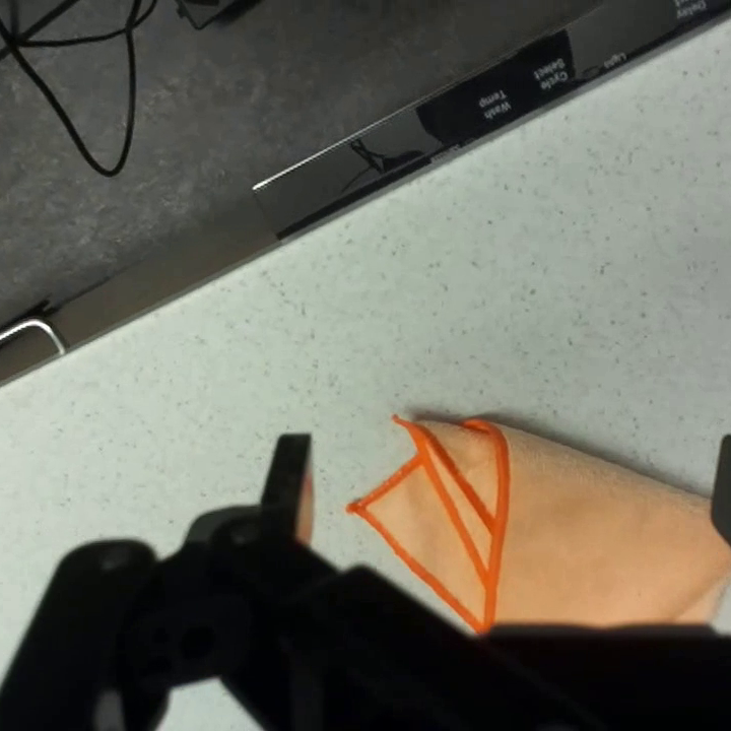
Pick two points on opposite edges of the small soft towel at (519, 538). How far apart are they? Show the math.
True size ~ 18.8 cm
Edge pixels: (377, 489), (716, 606)
Apparent size = sqrt((716 - 377)**2 + (606 - 489)**2) = 359 px
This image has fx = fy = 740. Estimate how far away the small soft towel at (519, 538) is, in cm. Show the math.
Depth = focal length * true size / apparent size = 740 * 18.8 / 359 = 38.8 cm
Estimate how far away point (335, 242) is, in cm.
34.3
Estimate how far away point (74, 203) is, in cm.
127.9
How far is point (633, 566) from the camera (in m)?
0.377
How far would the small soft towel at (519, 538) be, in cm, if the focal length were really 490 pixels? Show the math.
Depth = focal length * true size / apparent size = 490 * 18.8 / 359 = 25.7 cm
